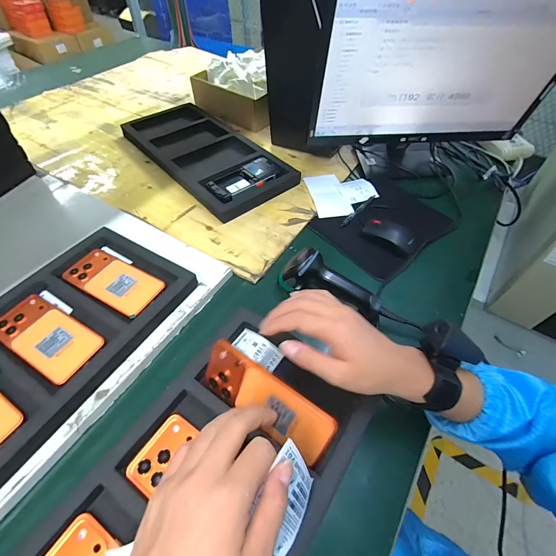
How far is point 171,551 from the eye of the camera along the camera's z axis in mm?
181

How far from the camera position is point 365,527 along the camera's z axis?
1.146ft

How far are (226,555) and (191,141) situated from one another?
799 mm

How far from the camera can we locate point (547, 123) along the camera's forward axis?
1.003 m

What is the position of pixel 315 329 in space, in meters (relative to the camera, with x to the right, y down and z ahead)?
(0.038, 0.051, 0.305)

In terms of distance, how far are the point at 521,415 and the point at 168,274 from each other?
492mm

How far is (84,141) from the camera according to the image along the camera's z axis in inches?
32.48

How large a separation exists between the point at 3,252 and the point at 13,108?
0.686 metres

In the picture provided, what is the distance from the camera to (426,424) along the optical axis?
15.26 inches

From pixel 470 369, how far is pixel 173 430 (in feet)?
1.164

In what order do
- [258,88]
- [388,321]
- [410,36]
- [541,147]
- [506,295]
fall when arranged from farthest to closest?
1. [541,147]
2. [258,88]
3. [506,295]
4. [410,36]
5. [388,321]

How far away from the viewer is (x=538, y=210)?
701 millimetres

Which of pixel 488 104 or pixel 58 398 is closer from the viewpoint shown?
pixel 58 398

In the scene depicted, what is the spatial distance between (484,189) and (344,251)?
40.9 centimetres

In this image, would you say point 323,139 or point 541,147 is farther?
point 541,147

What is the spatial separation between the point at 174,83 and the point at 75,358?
1.041m

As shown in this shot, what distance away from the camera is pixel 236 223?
0.629m

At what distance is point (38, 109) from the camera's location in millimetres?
928

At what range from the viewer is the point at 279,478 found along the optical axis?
8.98 inches

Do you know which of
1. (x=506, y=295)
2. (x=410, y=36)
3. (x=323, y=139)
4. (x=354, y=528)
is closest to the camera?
(x=354, y=528)

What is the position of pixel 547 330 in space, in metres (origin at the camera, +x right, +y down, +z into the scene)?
(0.558, 0.108, 0.635)

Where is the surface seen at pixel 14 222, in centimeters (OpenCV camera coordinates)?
(-50.7, -10.7, 59.0)

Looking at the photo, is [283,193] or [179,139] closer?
[283,193]
